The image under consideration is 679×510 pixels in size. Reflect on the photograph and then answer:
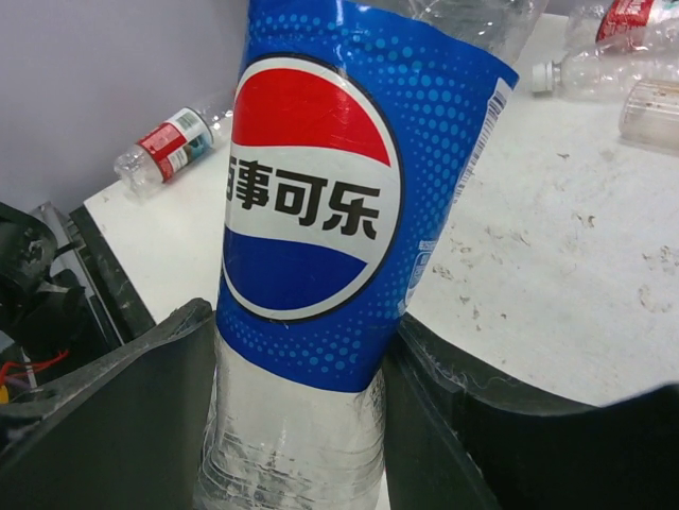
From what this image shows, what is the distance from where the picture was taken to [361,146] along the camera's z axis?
0.293 feet

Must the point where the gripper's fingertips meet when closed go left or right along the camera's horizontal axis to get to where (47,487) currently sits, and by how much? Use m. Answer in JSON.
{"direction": "left", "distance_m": 0.020}

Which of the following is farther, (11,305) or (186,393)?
(11,305)

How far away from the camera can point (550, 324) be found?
35.5 cm

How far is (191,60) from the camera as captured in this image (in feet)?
2.20

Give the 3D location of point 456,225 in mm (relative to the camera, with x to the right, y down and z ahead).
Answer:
(110, -28, 446)

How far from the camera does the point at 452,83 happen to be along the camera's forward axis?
9.0 centimetres

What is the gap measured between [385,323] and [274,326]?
25 mm

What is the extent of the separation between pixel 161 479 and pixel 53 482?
0.129 feet

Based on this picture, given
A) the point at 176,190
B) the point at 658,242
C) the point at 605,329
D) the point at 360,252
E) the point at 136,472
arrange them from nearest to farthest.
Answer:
1. the point at 136,472
2. the point at 360,252
3. the point at 605,329
4. the point at 658,242
5. the point at 176,190

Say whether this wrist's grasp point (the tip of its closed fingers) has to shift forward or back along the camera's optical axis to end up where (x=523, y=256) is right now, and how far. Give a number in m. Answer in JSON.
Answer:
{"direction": "forward", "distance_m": 0.256}

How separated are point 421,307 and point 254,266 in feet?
1.00

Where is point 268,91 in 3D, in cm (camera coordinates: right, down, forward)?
(-1.4, -3.2, 9.0)

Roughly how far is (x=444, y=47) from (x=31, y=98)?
2.136ft

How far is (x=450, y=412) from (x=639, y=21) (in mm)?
639

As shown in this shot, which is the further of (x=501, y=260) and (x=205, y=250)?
(x=205, y=250)

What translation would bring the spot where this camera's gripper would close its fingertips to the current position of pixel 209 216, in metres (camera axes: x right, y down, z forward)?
(-0.141, -0.064, 0.393)

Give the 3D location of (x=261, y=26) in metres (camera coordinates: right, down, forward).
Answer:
(-0.015, -0.045, 0.090)

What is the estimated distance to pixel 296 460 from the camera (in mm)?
112

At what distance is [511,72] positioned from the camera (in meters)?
0.10

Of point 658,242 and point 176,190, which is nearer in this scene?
point 658,242

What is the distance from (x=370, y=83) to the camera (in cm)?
8.6

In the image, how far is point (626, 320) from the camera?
34.6cm

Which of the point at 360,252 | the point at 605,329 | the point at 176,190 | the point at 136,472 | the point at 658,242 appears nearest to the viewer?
the point at 136,472

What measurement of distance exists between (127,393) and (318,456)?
2.19 inches

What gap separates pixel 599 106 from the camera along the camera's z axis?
524 millimetres

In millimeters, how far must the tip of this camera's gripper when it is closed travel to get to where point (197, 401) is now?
43
